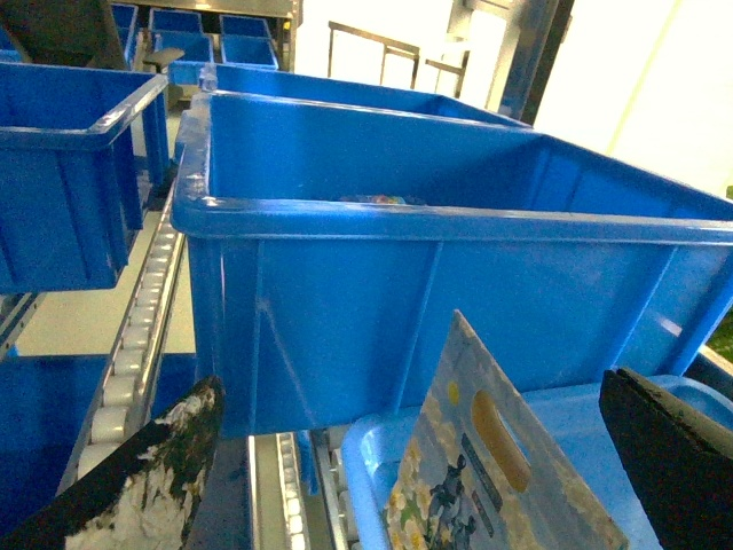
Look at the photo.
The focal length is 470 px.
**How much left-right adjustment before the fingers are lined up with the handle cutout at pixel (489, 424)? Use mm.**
37 millimetres right.

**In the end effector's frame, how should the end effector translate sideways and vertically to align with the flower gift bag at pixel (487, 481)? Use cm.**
3.6 centimetres right and 9.4 centimetres down.

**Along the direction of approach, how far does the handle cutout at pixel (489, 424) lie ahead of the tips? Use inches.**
Approximately 2.3 inches.

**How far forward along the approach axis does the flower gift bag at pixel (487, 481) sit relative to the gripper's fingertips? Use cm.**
Approximately 4.6 centimetres.

